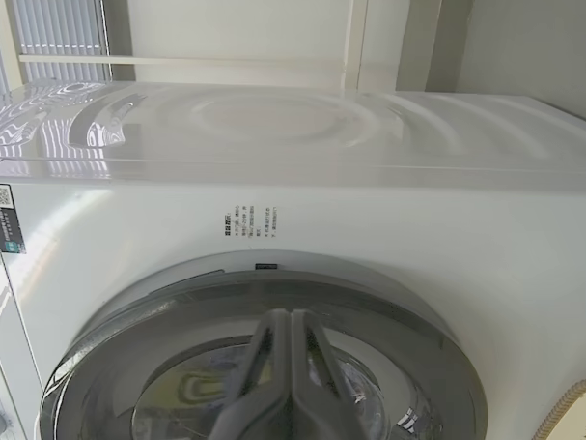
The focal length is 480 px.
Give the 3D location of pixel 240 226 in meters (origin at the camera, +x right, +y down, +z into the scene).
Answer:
(-0.043, 0.006, 0.389)

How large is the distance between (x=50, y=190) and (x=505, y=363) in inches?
17.66

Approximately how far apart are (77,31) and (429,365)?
106.7 cm

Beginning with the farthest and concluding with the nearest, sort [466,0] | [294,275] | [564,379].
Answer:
[466,0], [564,379], [294,275]

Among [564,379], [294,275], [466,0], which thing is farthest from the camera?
[466,0]

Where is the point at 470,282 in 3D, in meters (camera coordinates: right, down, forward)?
(0.158, 0.057, 0.423)

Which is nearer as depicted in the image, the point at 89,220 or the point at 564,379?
the point at 89,220

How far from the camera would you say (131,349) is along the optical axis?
15.35 inches

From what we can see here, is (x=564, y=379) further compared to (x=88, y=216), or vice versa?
(x=564, y=379)

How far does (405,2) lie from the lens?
1.077 metres

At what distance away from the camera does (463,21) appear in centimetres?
96.1

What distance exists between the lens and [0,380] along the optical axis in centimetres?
46.0

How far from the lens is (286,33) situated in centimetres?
108.9

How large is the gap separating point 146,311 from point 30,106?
34.0cm

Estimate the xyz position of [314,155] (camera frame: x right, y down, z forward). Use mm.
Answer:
(20, -59, 440)

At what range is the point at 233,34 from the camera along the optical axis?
1087mm

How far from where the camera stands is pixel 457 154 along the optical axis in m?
0.462

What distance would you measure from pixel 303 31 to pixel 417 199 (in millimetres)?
817

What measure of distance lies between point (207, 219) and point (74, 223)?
0.356 ft

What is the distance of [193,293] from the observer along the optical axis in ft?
1.209

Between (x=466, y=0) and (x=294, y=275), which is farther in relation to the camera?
(x=466, y=0)

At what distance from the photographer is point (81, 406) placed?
0.410 meters

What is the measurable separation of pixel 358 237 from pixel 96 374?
25.7cm
